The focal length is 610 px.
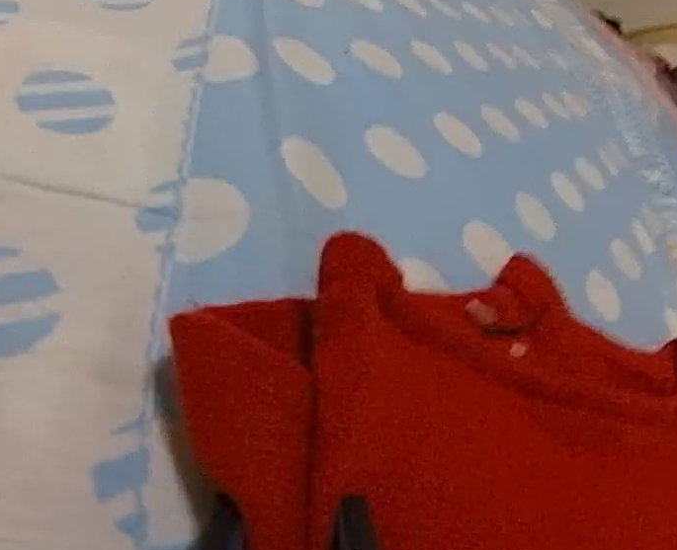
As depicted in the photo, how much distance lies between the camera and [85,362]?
122 millimetres

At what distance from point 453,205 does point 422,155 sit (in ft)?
0.090

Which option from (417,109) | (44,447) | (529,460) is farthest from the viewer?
(417,109)

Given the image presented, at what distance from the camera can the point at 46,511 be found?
10.0 cm

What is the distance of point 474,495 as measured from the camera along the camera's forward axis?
0.153 m

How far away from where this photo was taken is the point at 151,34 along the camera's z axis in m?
0.201

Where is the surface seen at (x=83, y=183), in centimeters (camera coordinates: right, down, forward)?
(-6.7, -2.6, 14.9)

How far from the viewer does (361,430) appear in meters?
0.135

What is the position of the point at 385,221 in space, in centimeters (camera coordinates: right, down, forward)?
(1.7, -1.9, 21.3)

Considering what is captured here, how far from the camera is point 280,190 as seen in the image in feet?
0.618

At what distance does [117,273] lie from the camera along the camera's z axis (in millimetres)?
140

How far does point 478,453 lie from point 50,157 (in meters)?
0.144

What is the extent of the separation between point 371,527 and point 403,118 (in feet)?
0.668

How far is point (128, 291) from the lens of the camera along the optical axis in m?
0.139

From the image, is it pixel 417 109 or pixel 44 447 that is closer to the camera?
pixel 44 447

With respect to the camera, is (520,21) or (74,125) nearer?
(74,125)

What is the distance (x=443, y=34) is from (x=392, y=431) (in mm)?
309

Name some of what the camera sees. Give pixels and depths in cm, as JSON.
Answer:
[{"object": "bedspread", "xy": [357, 14], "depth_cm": 31.4}, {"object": "red sweater", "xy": [554, 478], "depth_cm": 17.8}]
